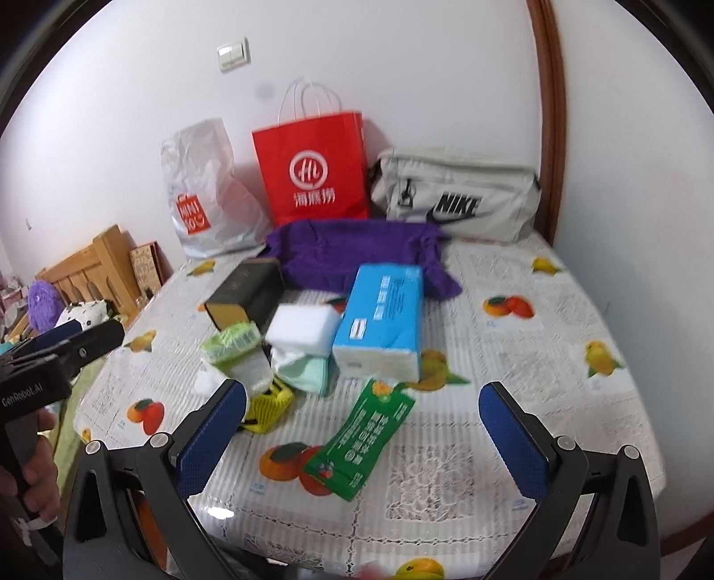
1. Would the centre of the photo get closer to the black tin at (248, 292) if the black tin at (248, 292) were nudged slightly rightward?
yes
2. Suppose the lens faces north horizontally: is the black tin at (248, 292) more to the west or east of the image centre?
west
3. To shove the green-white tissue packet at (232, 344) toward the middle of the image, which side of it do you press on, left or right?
left
